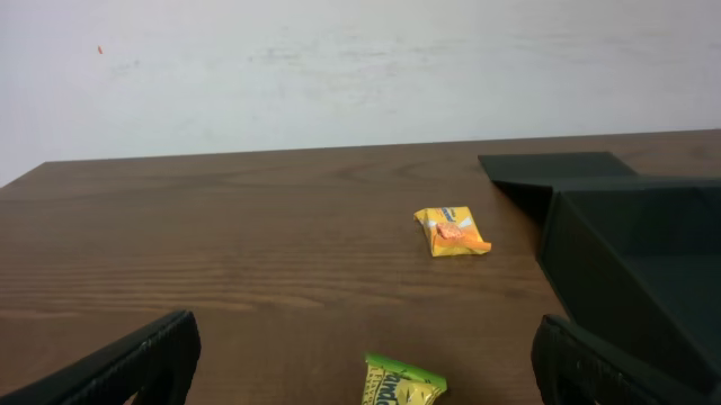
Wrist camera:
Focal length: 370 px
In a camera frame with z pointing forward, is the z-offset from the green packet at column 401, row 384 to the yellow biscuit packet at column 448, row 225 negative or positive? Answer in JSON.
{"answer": "positive"}

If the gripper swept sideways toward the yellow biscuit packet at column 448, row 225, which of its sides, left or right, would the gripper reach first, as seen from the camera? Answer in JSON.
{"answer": "left"}

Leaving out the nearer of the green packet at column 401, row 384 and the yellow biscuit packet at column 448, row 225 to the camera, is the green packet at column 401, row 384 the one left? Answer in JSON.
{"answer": "no"}

